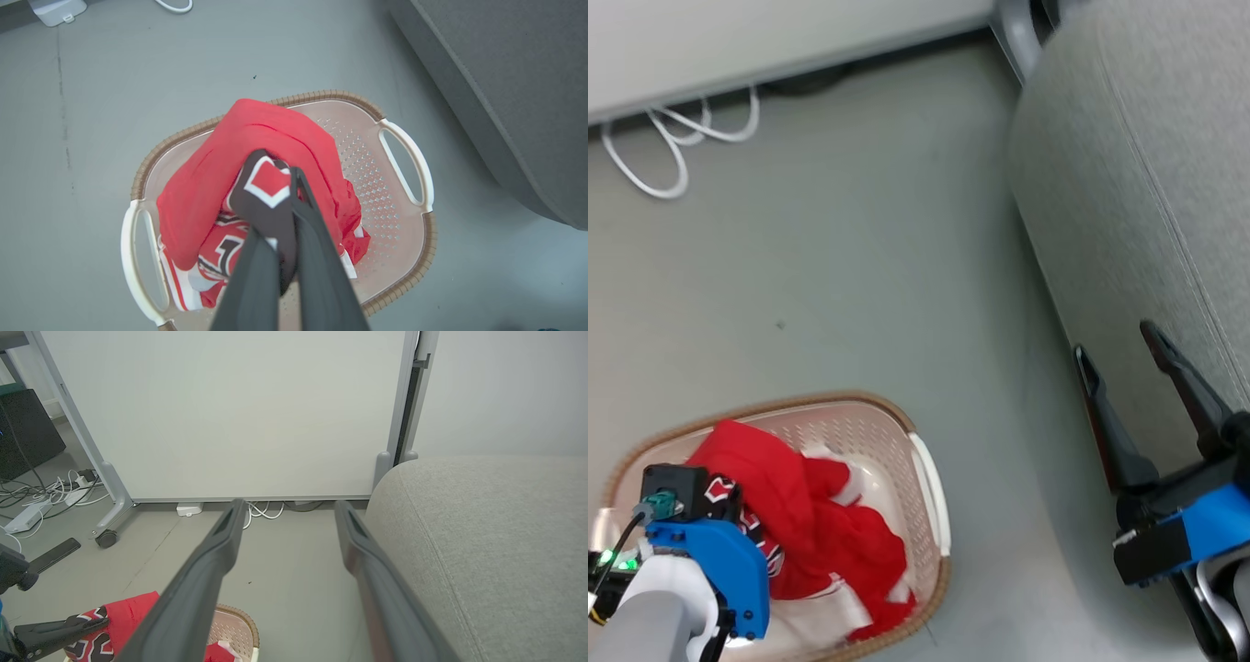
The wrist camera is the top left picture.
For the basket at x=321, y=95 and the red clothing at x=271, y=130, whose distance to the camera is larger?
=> The basket
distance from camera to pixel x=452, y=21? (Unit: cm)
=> 32.2 cm
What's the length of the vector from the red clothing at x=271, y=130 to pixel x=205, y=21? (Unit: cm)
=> 48.5 cm
